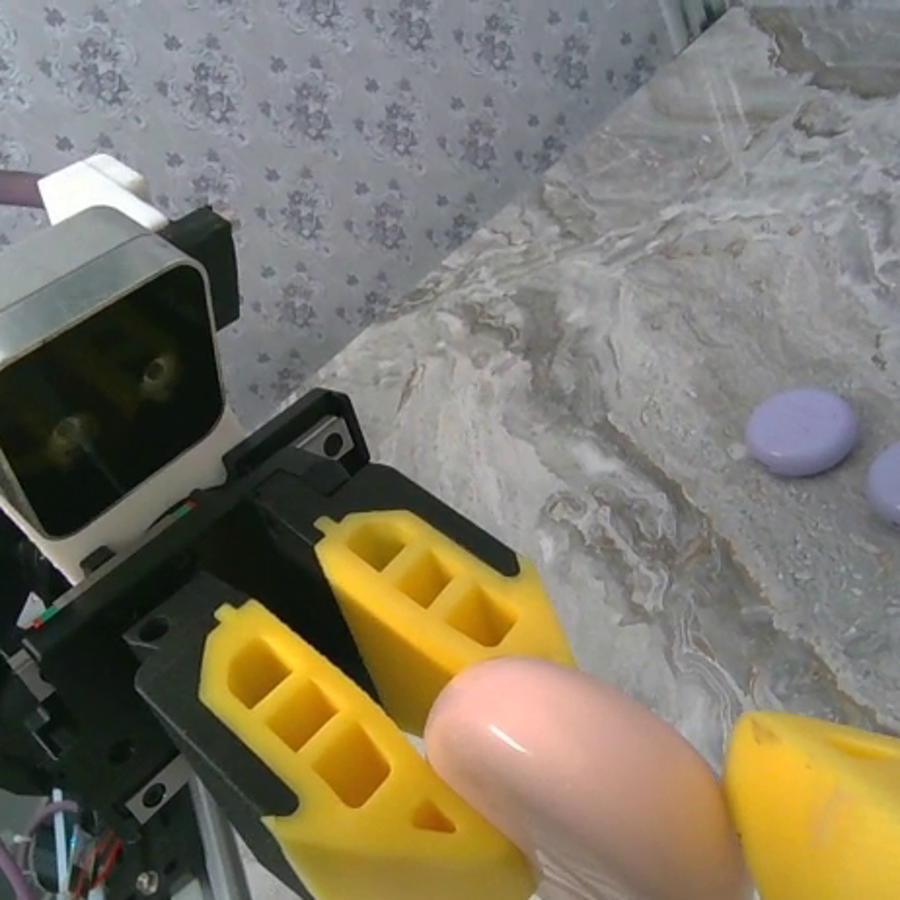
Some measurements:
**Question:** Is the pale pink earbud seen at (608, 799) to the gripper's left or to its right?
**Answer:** right

